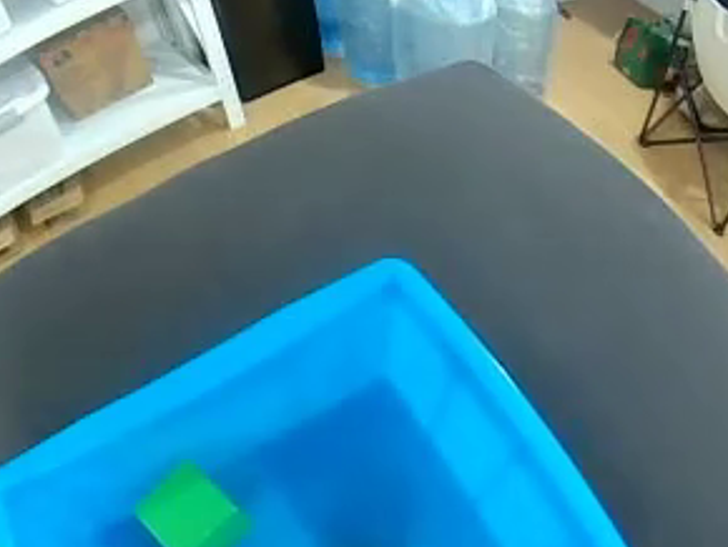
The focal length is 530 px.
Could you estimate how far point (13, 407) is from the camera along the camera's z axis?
0.745 feet

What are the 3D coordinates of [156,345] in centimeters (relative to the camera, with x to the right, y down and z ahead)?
(-10.3, 3.4, 25.0)

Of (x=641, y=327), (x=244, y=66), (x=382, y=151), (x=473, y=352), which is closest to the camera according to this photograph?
(x=473, y=352)

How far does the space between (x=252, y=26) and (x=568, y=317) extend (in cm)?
142.5

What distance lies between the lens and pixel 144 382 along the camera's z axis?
23.6cm

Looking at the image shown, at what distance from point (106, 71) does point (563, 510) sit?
1.50 m

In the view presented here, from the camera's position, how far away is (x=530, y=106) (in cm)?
36.3

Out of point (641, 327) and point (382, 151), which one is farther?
point (382, 151)

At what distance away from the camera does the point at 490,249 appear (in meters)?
0.28

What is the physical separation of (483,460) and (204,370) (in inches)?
3.97

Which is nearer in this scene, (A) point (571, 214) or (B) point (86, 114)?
(A) point (571, 214)

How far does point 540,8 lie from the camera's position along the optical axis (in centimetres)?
126.7

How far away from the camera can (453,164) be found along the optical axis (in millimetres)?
324

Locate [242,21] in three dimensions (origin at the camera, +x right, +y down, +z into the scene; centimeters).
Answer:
(-29.6, -73.4, 137.4)

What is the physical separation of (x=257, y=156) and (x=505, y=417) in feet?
0.80

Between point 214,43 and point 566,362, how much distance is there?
4.361ft

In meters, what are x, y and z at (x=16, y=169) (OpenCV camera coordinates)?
(-0.866, -0.316, 1.151)

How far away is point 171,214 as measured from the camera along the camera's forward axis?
1.005ft

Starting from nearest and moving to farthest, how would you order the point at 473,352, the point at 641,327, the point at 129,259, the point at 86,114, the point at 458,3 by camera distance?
the point at 473,352 → the point at 641,327 → the point at 129,259 → the point at 458,3 → the point at 86,114

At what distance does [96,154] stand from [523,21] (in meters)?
1.19

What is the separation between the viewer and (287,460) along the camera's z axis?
0.20m

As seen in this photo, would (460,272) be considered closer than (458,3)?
Yes

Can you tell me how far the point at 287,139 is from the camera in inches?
13.61
